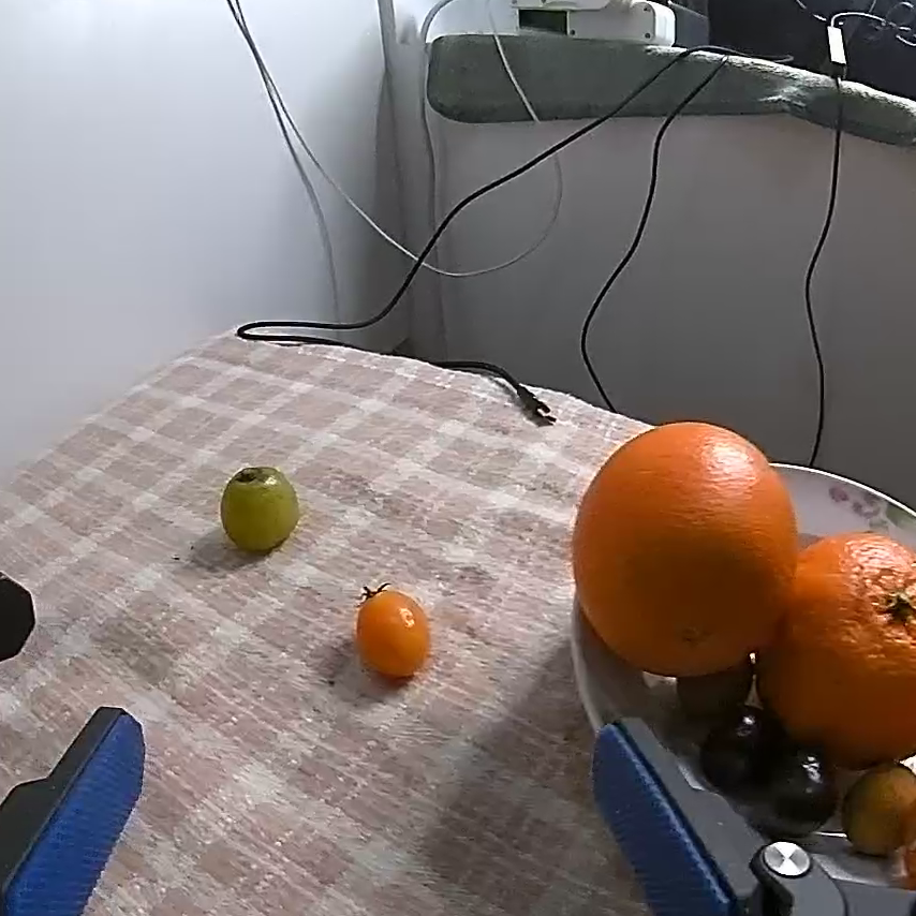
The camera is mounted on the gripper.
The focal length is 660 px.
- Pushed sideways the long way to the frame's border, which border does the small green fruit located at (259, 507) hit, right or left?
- right
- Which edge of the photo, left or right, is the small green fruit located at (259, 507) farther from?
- right
